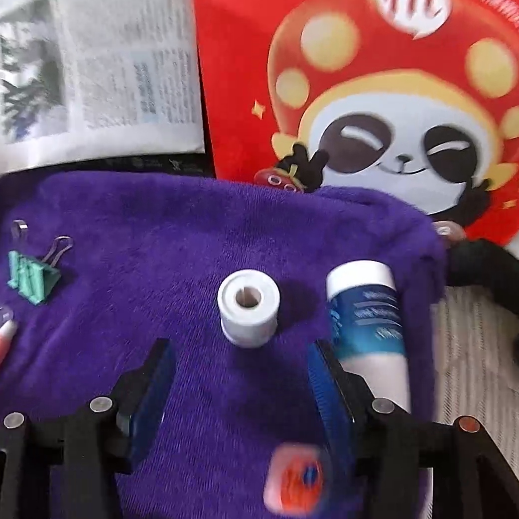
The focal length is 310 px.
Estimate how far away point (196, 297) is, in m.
0.174
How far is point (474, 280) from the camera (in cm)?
16.2
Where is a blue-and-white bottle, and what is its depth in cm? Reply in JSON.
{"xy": [370, 323], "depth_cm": 12.7}
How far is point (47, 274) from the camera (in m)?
0.171
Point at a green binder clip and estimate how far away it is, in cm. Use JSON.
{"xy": [32, 278], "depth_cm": 16.8}
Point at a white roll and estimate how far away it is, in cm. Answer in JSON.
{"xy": [248, 310], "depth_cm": 13.8}
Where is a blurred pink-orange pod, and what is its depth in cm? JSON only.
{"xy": [296, 482], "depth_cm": 10.4}
